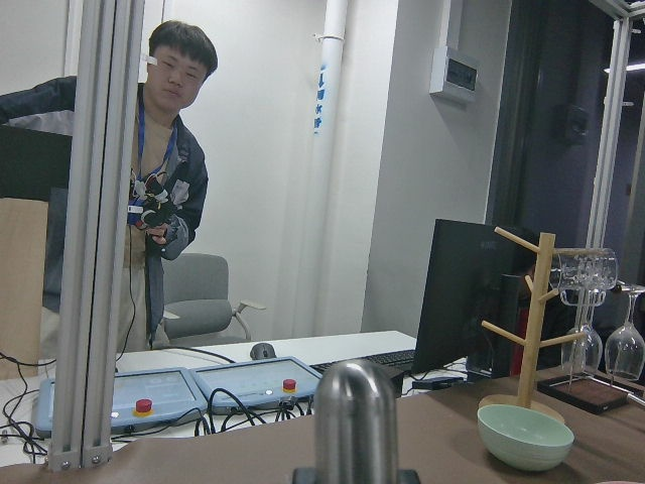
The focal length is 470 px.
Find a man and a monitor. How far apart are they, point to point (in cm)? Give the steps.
Man: pixel (166, 153), depth ≈ 143.7 cm
Monitor: pixel (474, 281), depth ≈ 109.4 cm
Gap across the image ≈ 90.8 cm
Depth gap = 143.7 − 109.4 = 34.3 cm
Total distance = √(gap across the image² + depth gap²) = √(90.8² + 34.3²) = 97.1 cm
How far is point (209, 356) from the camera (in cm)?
129.6
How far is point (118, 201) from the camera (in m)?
0.554
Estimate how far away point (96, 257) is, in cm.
54.8
